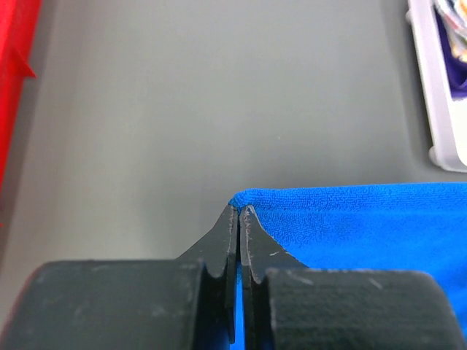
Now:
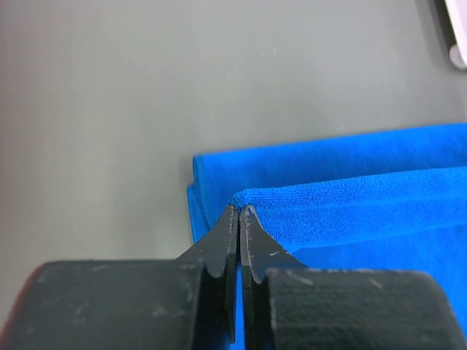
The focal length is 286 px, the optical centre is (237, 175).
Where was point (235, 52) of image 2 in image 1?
[245, 135]
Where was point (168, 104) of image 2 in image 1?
[185, 174]
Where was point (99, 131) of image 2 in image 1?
[128, 191]
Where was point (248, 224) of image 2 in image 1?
on the gripper
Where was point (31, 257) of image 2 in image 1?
hidden
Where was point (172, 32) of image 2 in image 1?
[197, 115]
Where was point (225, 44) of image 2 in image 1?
[238, 128]
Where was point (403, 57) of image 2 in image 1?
[388, 151]
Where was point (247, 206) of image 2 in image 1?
on the gripper
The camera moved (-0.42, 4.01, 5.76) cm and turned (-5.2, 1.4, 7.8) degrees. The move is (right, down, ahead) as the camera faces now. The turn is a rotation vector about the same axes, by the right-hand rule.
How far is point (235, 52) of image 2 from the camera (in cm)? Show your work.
In image 1: (245, 135)
Lens distortion: small
Corrected for the turn = (245, 135) rotated by (5.2, -1.4, -7.8) degrees = (231, 108)
Parallax in y = 108 - 52 = 56 px
Pixels from centre = 108 - 175 = -67 px
Depth = (focal length * move down - pixels from centre * move ahead) / parallax = (286 * 4.01 - (-67) * 5.76) / 56 = (1146.86 - (-385.92)) / 56 = 1532.78 / 56 = 27.4 cm
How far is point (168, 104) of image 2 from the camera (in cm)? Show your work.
In image 1: (185, 174)
Lens distortion: small
Corrected for the turn = (185, 174) rotated by (5.2, -1.4, -7.8) degrees = (176, 156)
Parallax in y = 156 - 104 = 52 px
Pixels from centre = 156 - 175 = -19 px
Depth = (focal length * move down - pixels from centre * move ahead) / parallax = (286 * 4.01 - (-19) * 5.76) / 52 = (1146.86 - (-109.44)) / 52 = 1256.3 / 52 = 24.2 cm
